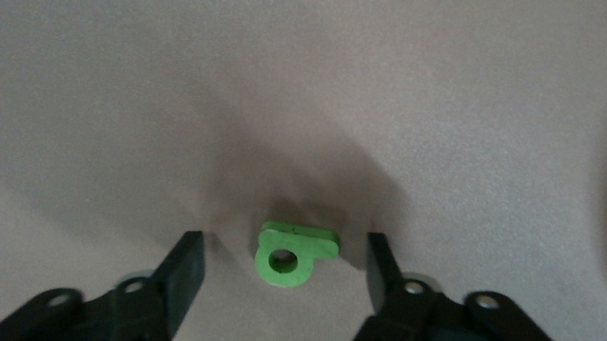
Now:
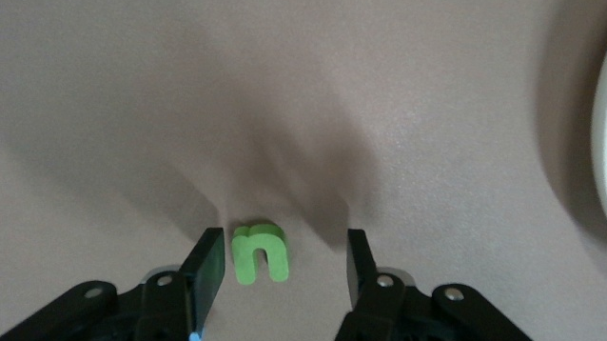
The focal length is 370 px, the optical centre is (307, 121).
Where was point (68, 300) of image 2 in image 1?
on the gripper
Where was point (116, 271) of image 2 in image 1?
out of view
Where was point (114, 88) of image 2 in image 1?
[201, 309]
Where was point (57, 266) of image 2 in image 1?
out of view
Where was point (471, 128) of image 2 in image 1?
[543, 294]
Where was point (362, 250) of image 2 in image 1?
on the gripper
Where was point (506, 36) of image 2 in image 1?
[562, 207]
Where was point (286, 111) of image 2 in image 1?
[360, 307]
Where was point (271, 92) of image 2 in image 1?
[343, 292]
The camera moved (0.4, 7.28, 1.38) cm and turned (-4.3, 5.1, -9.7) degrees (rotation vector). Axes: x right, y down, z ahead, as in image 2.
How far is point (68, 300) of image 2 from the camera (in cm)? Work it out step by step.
In image 1: it moves with the camera, so can't triangulate
Depth ≈ 10.3 cm
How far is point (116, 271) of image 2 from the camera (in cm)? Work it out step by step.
In image 1: out of view, so can't triangulate
Depth ≈ 16.4 cm
